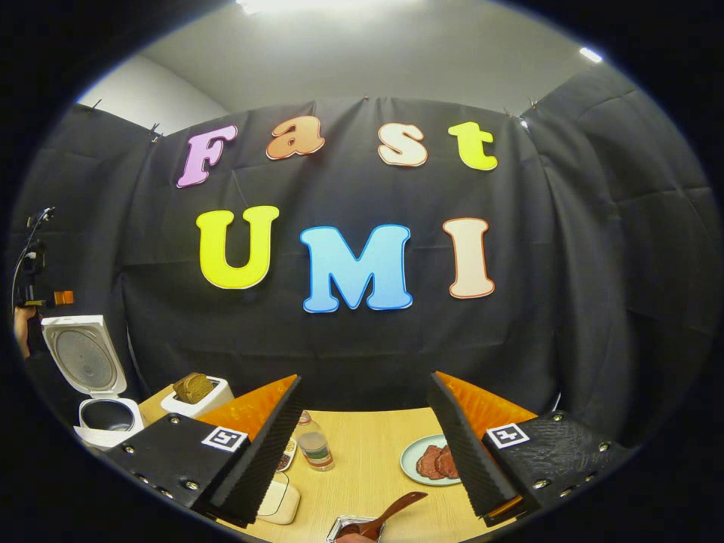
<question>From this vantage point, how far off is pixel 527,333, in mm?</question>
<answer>717</answer>
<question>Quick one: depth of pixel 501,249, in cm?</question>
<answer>76.8</answer>
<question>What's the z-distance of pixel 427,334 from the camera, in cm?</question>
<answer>73.7</answer>
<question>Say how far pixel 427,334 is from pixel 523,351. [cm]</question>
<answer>40.1</answer>
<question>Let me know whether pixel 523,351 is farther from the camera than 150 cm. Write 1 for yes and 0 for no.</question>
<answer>0</answer>
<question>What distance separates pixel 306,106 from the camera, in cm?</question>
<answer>83.4</answer>
